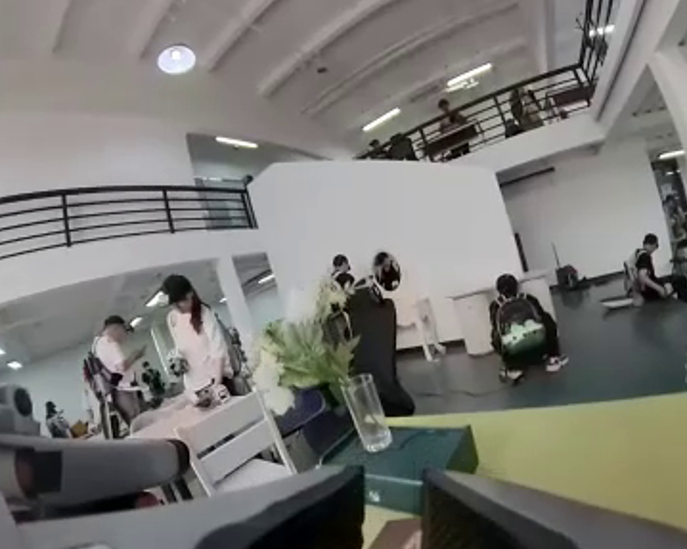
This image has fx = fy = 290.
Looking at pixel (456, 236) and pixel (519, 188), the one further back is pixel (519, 188).
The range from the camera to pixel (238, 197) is 17.8 ft.
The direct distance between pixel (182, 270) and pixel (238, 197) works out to 5.7 ft.
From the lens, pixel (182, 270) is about 14.7 ft away.
